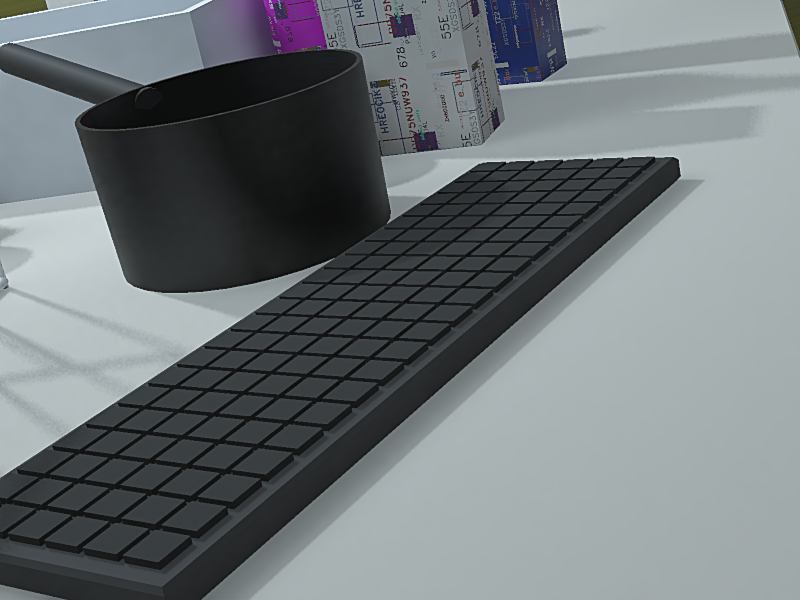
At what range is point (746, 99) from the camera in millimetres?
878

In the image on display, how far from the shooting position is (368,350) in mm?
555

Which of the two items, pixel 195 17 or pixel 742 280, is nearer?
pixel 742 280

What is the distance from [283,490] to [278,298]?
20.1 cm

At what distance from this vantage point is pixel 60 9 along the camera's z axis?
46.23 inches

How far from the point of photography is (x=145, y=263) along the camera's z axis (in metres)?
0.742

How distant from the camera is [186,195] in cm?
70.9

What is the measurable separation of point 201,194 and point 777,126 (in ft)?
1.153

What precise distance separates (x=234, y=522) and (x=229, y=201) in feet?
0.966

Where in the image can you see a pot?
[227,166]

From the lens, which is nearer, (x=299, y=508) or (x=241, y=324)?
(x=299, y=508)

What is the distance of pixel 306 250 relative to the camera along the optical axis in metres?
0.728

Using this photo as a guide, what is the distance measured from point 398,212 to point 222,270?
12.6cm

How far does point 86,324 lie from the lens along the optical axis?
0.719 m

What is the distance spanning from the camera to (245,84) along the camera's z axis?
0.852 m

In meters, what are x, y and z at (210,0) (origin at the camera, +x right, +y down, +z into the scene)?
(-0.141, -0.222, 0.985)

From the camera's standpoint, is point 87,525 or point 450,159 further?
point 450,159

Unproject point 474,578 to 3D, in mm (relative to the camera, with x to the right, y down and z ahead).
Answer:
(23, 86, 409)
